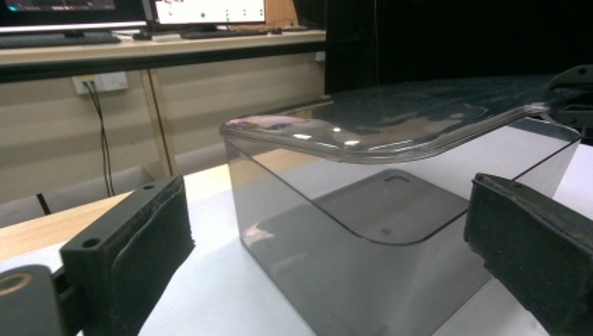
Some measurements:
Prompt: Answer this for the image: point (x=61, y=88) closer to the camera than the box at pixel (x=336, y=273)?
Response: no

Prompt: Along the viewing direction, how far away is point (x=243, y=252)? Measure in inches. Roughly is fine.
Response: roughly 10 in

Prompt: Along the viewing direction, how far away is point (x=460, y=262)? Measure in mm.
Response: roughly 163 mm

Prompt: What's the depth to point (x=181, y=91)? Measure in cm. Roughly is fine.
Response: roughly 135 cm

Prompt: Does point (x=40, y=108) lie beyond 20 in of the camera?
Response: yes

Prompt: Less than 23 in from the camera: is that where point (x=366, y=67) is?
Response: no

